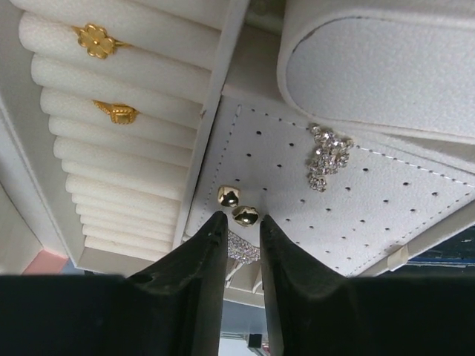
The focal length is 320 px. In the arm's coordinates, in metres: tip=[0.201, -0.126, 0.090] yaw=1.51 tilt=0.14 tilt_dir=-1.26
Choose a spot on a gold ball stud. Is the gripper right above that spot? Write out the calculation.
Gold ball stud: at (245, 213)
Where the gripper would land: (242, 219)
Error right in the image ~ 0.002 m
Error up in the image ~ 0.006 m
Image right, in the arm's axes = (cos(yaw), sin(yaw)) = (cos(1.51), sin(1.51)) = (0.061, 0.998)
Image up, in the arm's axes = (-sin(yaw), cos(yaw)) = (-0.998, 0.061)
Move = error right * image right + error up * image up = 0.002 * (0.061, 0.998) + 0.006 * (-0.998, 0.061) = (-0.006, 0.002) m
Goal = tip + move = (0.201, -0.126) + (-0.006, 0.002) = (0.195, -0.124) m
Distance to move = sqrt((-0.006)**2 + 0.002**2) = 0.006 m
Lined up (within 0.02 m)? 0.006 < 0.02, so yes
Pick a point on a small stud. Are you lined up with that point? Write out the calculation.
Small stud: at (228, 192)
Where the gripper would land: (242, 219)
Error right in the image ~ -0.006 m
Error up in the image ~ 0.018 m
Image right, in the arm's axes = (cos(yaw), sin(yaw)) = (cos(1.51), sin(1.51)) = (0.061, 0.998)
Image up, in the arm's axes = (-sin(yaw), cos(yaw)) = (-0.998, 0.061)
Move = error right * image right + error up * image up = -0.006 * (0.061, 0.998) + 0.018 * (-0.998, 0.061) = (-0.018, -0.005) m
Goal = tip + move = (0.201, -0.126) + (-0.018, -0.005) = (0.183, -0.131) m
Distance to move = sqrt((-0.018)**2 + (-0.005)**2) = 0.019 m
Lined up (within 0.02 m)? 0.019 < 0.02, so yes
